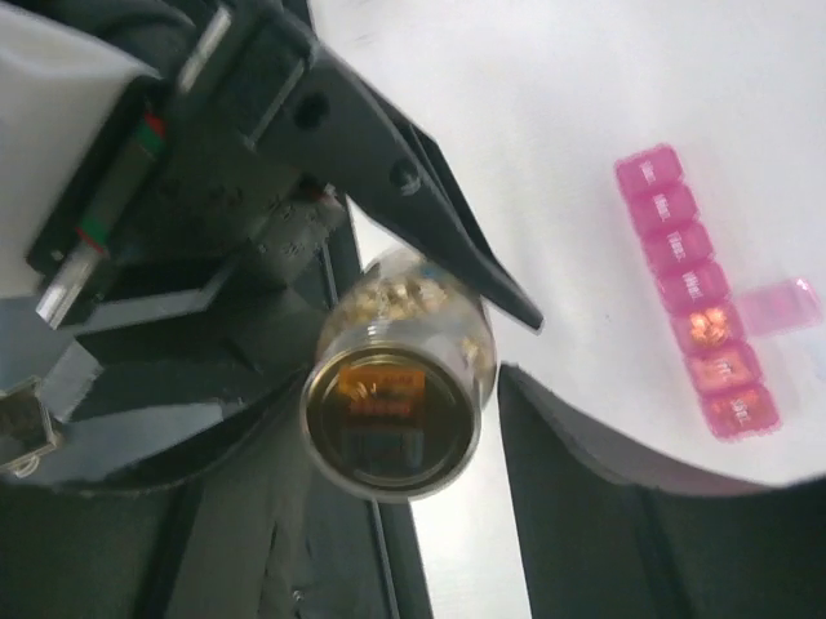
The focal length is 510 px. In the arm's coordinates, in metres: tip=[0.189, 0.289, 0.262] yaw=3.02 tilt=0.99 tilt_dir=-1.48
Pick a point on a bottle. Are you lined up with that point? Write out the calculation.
Bottle: at (400, 383)
Where the gripper would land if it went straight down: (409, 375)
Offset right in the picture ≈ 0.008 m
Offset up in the picture ≈ 0.000 m
Picture right, in the arm's axes = (cos(yaw), sin(yaw)) = (cos(3.02), sin(3.02)) = (-0.993, 0.121)
Picture up, in the arm's axes = (-sin(yaw), cos(yaw)) = (-0.121, -0.993)
Move = offset right × picture right + offset up × picture up = 0.008 × (-0.993, 0.121) + 0.000 × (-0.121, -0.993) = (-0.008, 0.001) m
Target = tip + move = (0.189, 0.289) + (-0.008, 0.001) = (0.181, 0.290) m
Length of the move = √((-0.008)² + 0.001²) = 0.008 m
Lined up (within 0.02 m)? 0.008 < 0.02, so yes
